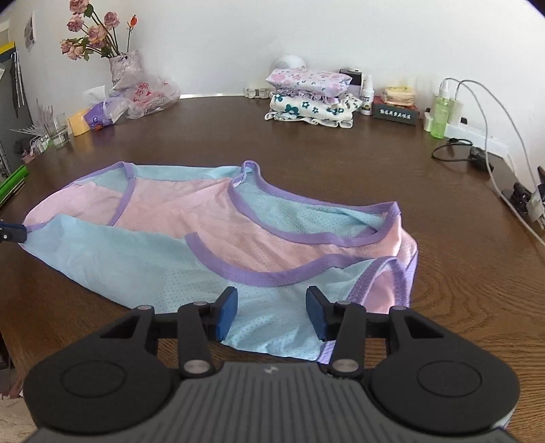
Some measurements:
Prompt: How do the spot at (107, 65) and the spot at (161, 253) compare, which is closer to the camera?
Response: The spot at (161, 253).

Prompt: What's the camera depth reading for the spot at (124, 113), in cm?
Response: Roughly 66.6 cm.

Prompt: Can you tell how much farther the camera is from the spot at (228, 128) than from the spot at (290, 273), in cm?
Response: Roughly 26.9 cm.

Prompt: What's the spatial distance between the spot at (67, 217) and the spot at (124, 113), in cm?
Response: Roughly 59.4 cm.

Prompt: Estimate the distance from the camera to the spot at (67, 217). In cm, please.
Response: Roughly 25.3 cm.

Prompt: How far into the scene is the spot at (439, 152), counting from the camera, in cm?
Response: Roughly 36.2 cm.

